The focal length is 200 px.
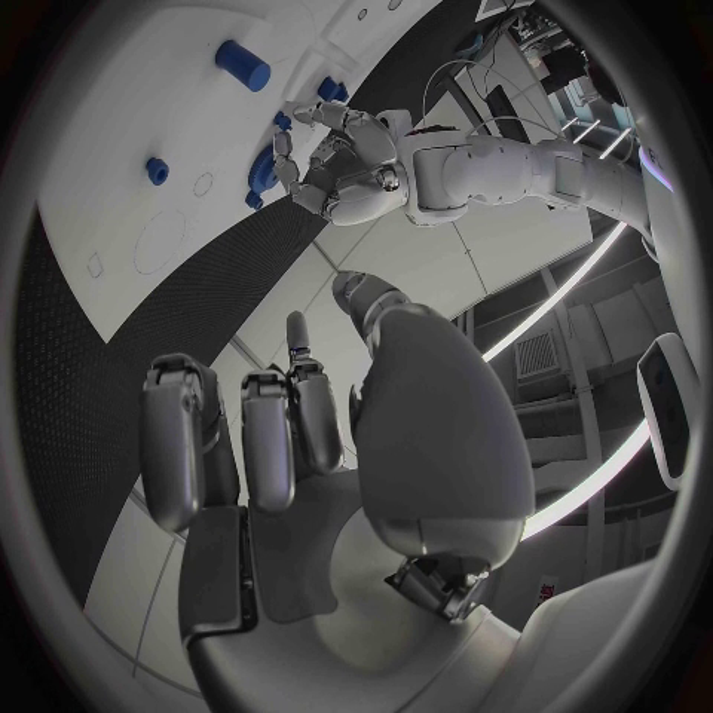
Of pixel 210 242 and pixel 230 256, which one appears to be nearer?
pixel 210 242

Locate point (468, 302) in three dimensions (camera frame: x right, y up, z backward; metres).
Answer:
(0.764, 0.283, -1.162)

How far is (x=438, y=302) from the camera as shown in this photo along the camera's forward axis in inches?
48.07

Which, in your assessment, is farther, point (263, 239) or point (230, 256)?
point (263, 239)

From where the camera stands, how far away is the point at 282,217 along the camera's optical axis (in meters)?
0.425

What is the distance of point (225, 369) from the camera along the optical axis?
1217 millimetres

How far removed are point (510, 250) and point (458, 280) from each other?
16.48 inches

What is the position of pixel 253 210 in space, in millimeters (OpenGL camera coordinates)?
(-164, 195, -276)

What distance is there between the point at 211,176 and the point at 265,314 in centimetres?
116.7

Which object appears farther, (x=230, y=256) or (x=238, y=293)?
(x=238, y=293)

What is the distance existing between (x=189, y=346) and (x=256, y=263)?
25.6cm

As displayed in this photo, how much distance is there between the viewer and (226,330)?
2.263ft

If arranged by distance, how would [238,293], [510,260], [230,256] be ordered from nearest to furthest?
[230,256] → [238,293] → [510,260]

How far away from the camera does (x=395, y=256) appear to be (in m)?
1.177

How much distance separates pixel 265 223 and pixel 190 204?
0.248 meters

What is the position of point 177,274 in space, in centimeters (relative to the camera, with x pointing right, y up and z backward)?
(-24.0, 9.1, -20.4)

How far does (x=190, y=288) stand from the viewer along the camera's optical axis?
0.266 m

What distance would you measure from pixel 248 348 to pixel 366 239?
0.972 meters

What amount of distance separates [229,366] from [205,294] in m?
1.047

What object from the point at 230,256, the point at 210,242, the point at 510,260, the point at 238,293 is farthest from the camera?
the point at 510,260

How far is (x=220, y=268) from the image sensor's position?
12.83 inches

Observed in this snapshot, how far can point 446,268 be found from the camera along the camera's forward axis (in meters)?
1.143

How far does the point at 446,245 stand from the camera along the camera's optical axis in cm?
109.7
